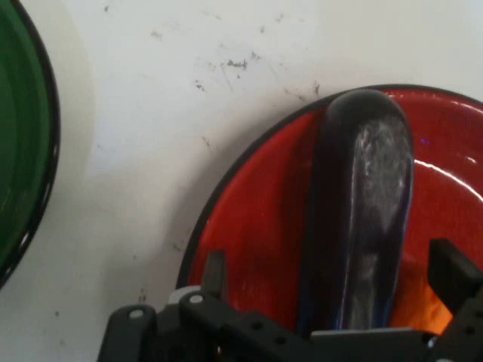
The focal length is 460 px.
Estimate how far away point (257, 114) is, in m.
0.261
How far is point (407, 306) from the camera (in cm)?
21.6
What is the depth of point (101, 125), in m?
0.242
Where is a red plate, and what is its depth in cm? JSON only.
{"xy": [249, 219], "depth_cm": 23.2}
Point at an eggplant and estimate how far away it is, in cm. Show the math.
Location: (362, 203)
Endpoints: (308, 208), (408, 220)
Apparent size = sqrt((408 - 308)**2 + (220 - 208)**2) = 101 px
Real size ~ 4.5 cm
Distance from the camera = focal length * real size / apparent size = 460 * 4.5 / 101 = 20.5 cm
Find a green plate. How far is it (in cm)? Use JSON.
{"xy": [19, 150], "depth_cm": 21.5}
